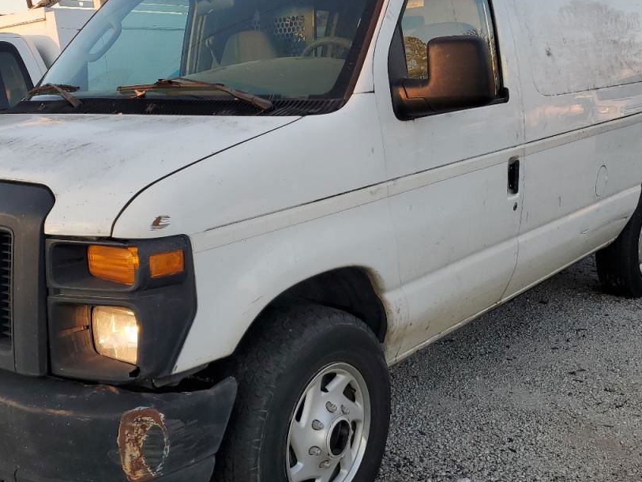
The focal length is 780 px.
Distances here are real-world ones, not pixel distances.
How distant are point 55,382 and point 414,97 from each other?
1.65m

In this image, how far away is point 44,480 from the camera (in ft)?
7.11

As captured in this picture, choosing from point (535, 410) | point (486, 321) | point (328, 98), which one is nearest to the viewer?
point (328, 98)

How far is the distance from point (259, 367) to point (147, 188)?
68 centimetres

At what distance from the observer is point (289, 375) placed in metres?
2.46

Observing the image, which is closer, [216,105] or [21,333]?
[21,333]

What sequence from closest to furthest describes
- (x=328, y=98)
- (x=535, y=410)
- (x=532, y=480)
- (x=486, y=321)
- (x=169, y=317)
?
(x=169, y=317), (x=328, y=98), (x=532, y=480), (x=535, y=410), (x=486, y=321)

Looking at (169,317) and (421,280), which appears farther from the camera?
(421,280)

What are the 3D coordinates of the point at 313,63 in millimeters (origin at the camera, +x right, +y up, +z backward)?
(-31, 669, -2930)

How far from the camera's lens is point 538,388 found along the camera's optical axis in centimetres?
424

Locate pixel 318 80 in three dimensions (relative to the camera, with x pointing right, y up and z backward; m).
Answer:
(-0.01, 0.59, -2.85)

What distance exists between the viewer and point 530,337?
5.03 metres

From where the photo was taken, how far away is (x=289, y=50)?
9.92 ft

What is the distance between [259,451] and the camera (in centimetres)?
241

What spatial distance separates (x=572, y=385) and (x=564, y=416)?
40 cm

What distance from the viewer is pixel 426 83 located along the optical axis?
9.63 feet

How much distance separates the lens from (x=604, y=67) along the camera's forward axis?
179 inches

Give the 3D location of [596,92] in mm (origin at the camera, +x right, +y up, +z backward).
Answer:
(1514, 818, -4410)

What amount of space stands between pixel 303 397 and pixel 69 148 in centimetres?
113

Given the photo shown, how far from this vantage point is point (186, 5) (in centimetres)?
348

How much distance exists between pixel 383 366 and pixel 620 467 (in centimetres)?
126

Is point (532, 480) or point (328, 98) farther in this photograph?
point (532, 480)

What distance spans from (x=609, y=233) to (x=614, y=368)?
34.5 inches
